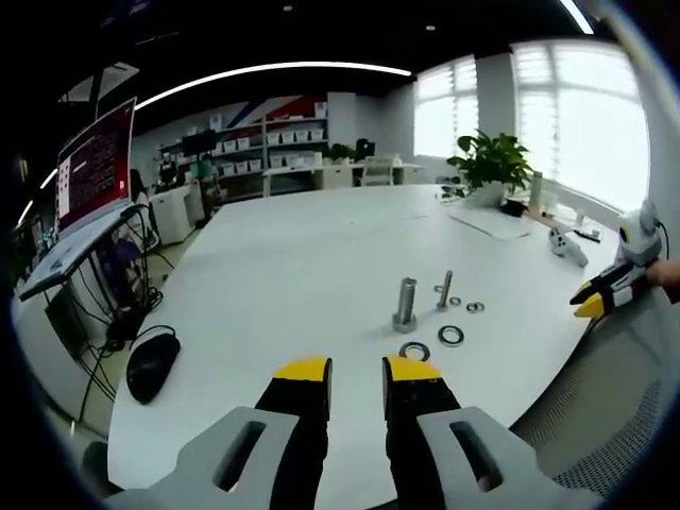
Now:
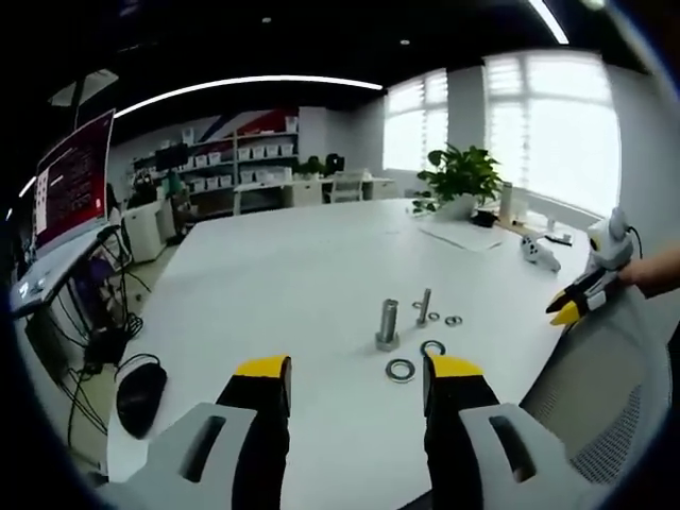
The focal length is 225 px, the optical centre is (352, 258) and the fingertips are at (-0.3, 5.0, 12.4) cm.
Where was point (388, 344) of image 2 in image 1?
[404, 326]
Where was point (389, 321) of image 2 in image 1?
[406, 301]
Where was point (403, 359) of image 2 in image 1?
[419, 342]
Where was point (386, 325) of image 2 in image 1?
[403, 306]
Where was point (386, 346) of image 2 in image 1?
[402, 328]
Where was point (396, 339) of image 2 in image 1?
[414, 321]
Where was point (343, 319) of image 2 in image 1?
[362, 299]
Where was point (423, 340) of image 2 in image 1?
[442, 325]
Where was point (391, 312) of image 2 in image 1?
[409, 292]
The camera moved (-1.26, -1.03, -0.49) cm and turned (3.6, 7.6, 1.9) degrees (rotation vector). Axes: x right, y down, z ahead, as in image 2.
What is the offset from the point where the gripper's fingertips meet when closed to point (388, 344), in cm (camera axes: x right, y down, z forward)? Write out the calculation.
In image 1: (404, 326)
Lens distortion: too large to triangulate
Depth by eye ≈ 27.0 cm
Right of the camera ≈ 4.6 cm
Down from the camera ≈ 11.0 cm
From the fingertips = (right, down, depth) − fingertips = (4.6, 11.0, 27.0) − (-0.3, 5.0, 12.4) = (4.9, 6.0, 14.6) cm
Between the fingers? no
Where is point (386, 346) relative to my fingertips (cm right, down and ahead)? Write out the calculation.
In image 1: (402, 328)
Lens distortion: too large to triangulate
Depth by eye ≈ 27.0 cm
Right of the camera ≈ 4.3 cm
Down from the camera ≈ 11.3 cm
From the fingertips = (right, down, depth) − fingertips = (4.3, 11.3, 27.0) − (-0.3, 5.0, 12.4) = (4.6, 6.3, 14.6) cm
Between the fingers? no
